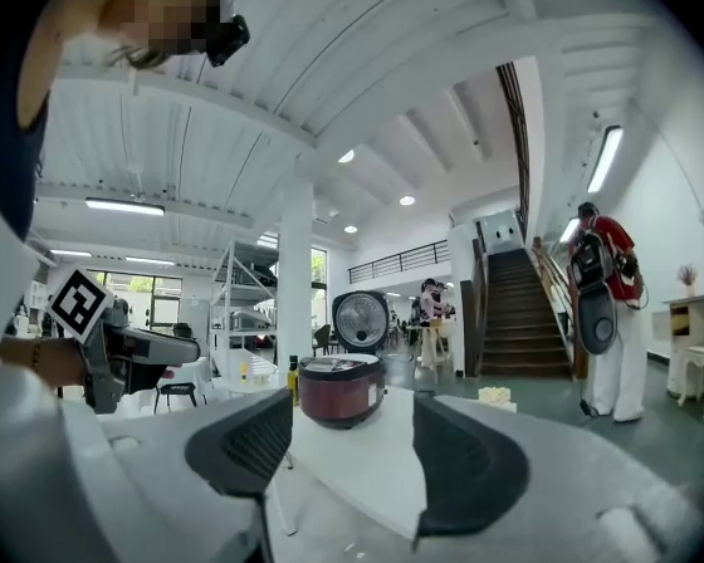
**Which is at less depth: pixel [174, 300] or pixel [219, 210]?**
pixel [219, 210]

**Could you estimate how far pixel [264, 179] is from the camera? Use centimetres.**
213

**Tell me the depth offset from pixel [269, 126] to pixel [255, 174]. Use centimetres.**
74

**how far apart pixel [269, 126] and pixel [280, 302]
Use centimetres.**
154

